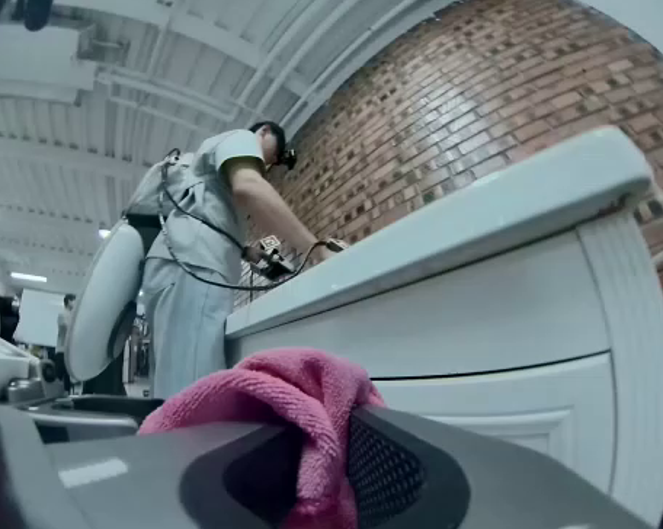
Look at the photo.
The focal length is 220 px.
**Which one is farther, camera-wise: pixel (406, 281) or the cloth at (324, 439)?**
Pixel (406, 281), I'd say.

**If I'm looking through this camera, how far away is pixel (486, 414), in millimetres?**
Maybe 125 mm.

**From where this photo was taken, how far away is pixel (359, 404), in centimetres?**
It's about 9.3 cm away.

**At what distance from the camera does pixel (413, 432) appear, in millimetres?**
Around 62 mm.

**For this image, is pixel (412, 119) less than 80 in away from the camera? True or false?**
true

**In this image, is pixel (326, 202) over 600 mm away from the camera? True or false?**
true

